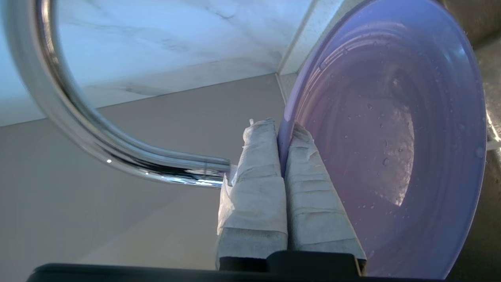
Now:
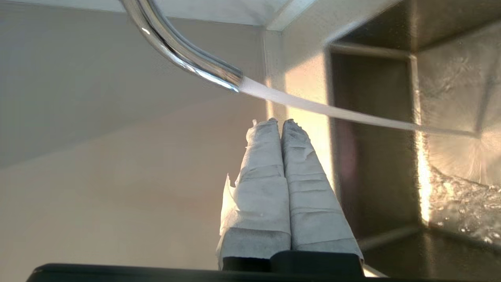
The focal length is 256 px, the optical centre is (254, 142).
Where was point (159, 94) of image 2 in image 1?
hidden
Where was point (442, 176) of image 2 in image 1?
out of view
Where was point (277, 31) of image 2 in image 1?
[292, 73]
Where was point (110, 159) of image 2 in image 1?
[145, 250]
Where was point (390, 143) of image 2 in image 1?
hidden
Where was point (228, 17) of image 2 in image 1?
[238, 74]
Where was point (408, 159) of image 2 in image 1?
out of view
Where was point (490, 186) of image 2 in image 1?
out of view
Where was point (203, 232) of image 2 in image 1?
out of view
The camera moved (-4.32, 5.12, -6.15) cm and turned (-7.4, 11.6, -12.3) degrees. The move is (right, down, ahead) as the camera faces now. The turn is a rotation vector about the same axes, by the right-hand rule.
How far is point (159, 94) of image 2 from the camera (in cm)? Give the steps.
In image 1: hidden, so can't triangulate
Estimated depth ≈ 52.8 cm
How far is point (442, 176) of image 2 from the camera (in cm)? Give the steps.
In image 1: out of view, so can't triangulate
Estimated depth ≈ 50.9 cm
